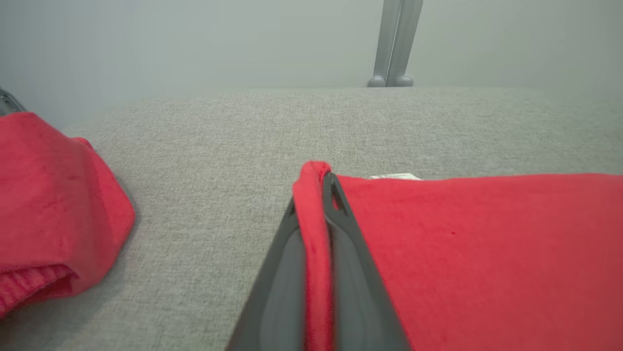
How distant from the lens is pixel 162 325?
10.2cm

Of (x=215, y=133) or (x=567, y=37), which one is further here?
(x=567, y=37)

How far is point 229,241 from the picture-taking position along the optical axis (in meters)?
0.128

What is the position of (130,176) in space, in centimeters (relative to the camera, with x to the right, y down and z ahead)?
(-13.0, 0.6, 16.8)

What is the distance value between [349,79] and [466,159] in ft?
1.431

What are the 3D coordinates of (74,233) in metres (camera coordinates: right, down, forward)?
(-0.102, 0.028, 0.098)

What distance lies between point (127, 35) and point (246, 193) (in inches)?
22.42

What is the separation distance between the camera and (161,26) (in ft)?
1.557

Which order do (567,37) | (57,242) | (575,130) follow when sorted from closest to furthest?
(57,242), (575,130), (567,37)

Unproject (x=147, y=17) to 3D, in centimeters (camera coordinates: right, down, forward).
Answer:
(-32.9, -30.4, 46.3)

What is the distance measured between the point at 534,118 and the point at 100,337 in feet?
1.075

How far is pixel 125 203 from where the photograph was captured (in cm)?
13.6

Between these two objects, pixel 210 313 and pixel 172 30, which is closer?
pixel 210 313

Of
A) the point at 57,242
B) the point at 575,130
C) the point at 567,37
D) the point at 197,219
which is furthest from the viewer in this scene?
the point at 567,37

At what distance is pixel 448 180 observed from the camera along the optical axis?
14.2cm

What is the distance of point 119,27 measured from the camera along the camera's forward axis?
0.475m

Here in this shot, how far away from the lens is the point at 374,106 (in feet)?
0.734

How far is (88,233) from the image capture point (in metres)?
0.105

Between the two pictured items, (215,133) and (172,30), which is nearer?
(215,133)

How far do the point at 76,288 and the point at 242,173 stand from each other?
102 millimetres

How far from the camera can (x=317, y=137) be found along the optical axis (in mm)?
187

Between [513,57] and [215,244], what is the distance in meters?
0.674
